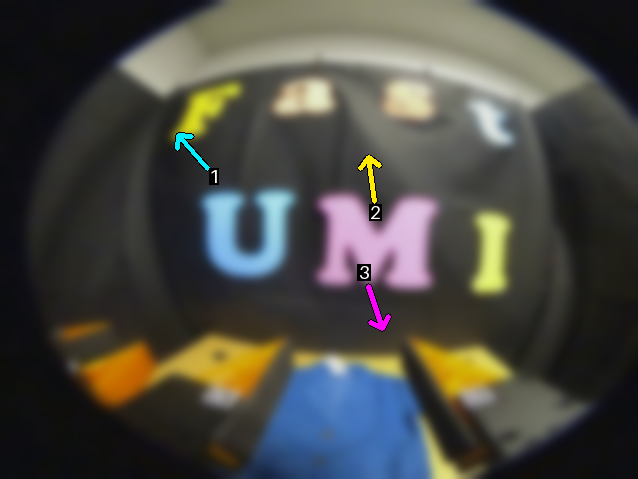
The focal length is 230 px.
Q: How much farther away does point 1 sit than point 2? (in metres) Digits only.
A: 0.105
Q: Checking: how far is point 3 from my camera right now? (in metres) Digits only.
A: 0.688
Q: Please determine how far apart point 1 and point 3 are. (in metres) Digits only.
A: 1.296
